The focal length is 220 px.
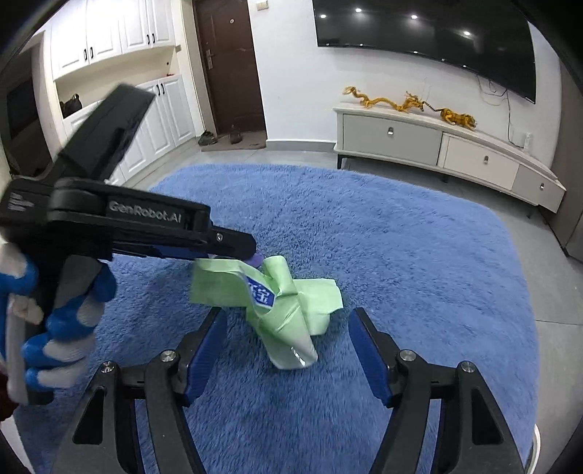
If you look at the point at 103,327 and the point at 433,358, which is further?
the point at 103,327

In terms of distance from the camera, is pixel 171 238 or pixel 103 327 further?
pixel 103 327

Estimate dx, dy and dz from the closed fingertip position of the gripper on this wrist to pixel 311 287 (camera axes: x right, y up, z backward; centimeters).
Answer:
(1.4, 1.6, -1.1)

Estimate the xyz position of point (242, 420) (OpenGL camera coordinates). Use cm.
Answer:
(-2.5, -9.1, -9.6)

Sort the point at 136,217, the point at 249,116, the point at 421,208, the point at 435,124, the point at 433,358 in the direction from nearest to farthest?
1. the point at 136,217
2. the point at 433,358
3. the point at 421,208
4. the point at 435,124
5. the point at 249,116

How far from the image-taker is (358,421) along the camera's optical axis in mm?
90

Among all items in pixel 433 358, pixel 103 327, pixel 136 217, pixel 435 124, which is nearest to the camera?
pixel 136 217

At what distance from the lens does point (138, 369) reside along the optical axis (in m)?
0.064

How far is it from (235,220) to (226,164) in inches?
6.51

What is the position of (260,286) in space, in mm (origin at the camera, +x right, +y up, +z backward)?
(-14, -17, -116)

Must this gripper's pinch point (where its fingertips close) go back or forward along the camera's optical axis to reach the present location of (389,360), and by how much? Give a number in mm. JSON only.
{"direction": "back", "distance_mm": 59}

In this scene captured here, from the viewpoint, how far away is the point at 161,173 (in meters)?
1.806

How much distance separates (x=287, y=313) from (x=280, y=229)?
10.4 cm

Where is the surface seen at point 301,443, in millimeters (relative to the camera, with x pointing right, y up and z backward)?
(7, -98, -85)

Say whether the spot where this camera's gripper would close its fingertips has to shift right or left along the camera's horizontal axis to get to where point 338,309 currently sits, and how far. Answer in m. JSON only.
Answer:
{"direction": "right", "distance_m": 0.029}

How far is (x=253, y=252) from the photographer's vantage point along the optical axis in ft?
0.483

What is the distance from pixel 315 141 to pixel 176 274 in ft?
5.239

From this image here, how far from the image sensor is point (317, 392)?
0.345 feet

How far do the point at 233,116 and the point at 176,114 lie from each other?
644 millimetres

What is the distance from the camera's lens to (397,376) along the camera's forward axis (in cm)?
6.4

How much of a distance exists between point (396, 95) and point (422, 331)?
150.5 centimetres

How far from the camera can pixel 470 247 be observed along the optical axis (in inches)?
6.32

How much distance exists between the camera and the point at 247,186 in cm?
27.2

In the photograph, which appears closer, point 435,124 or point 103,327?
point 103,327

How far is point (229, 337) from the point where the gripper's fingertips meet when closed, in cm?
4.3

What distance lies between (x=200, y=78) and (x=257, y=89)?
2.374ft

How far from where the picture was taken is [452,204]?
0.207 metres
